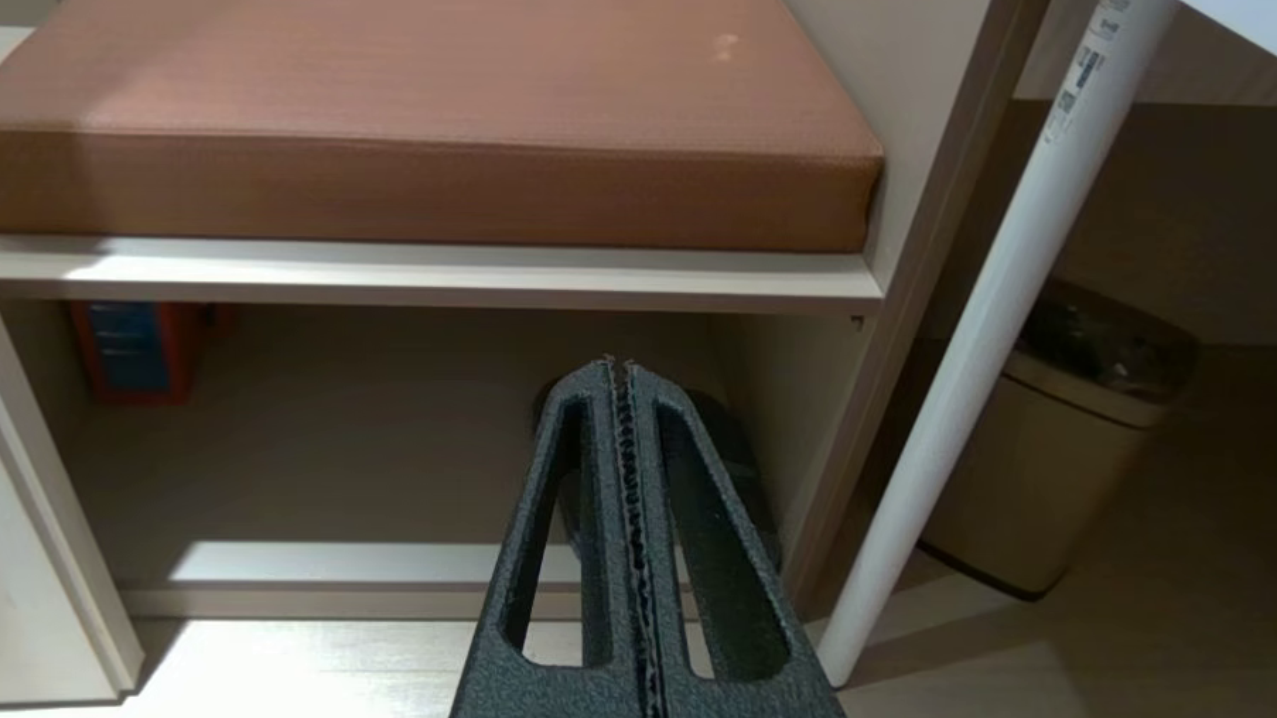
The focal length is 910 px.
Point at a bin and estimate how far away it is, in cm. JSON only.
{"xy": [1098, 371], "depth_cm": 83.6}
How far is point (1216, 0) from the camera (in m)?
0.36
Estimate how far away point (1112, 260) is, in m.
1.28
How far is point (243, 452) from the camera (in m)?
1.03
